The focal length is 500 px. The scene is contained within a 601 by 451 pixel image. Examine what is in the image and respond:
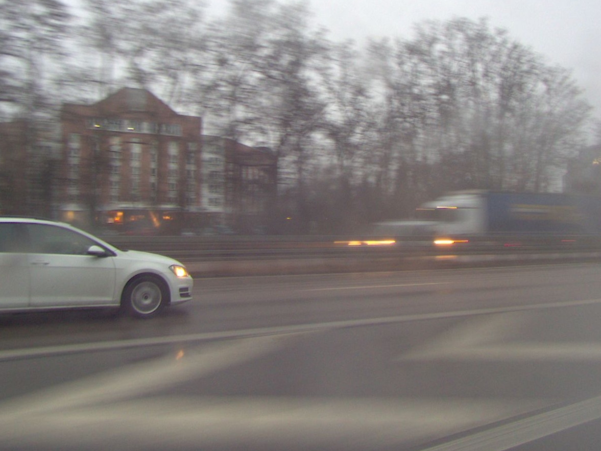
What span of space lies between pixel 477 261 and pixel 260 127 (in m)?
21.7

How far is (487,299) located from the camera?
9840 mm

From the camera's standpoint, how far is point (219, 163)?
34.1m

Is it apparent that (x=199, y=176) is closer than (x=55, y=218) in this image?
Yes

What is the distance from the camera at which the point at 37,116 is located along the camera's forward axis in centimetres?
3063

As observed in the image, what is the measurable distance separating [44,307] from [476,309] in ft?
21.8

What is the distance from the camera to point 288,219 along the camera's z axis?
1774 inches

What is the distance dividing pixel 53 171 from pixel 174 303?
29662mm

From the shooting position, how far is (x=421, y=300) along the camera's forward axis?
960 cm

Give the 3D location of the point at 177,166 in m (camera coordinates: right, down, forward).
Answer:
(-8.45, -3.89, 34.03)

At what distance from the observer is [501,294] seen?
10266mm

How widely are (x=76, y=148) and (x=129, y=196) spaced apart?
4567 mm

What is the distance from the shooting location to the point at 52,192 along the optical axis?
34.5m

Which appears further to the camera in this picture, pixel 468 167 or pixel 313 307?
pixel 468 167

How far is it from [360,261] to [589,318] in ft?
36.4

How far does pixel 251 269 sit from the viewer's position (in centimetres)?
1653

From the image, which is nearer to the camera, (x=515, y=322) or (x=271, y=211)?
(x=515, y=322)

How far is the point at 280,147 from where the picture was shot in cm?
4252

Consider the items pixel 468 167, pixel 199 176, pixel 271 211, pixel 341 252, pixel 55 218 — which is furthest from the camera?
pixel 468 167

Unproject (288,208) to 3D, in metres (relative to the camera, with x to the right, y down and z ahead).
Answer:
(-1.05, -1.40, 42.35)

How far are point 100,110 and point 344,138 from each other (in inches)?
801

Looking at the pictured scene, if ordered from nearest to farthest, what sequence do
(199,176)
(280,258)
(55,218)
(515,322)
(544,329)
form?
(544,329) → (515,322) → (280,258) → (199,176) → (55,218)

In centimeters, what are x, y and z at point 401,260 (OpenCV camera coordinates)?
(386, 129, 1959)
